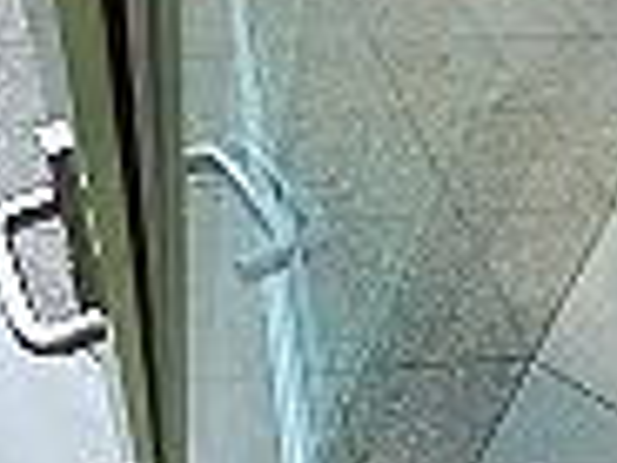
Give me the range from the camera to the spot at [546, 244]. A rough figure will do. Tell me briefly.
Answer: Around 1.4 metres.
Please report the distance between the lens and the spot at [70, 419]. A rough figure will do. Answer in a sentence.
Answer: It's about 1.3 metres away.
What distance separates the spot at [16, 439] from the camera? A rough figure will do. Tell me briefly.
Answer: 1.4 metres, roughly.
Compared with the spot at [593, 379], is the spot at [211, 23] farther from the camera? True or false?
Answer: False
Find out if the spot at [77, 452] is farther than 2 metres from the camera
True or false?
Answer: False
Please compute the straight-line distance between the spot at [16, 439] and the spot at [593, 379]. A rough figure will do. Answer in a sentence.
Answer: They're about 1.3 metres apart.
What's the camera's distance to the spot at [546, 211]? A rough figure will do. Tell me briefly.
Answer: Somewhere near 1.5 metres.
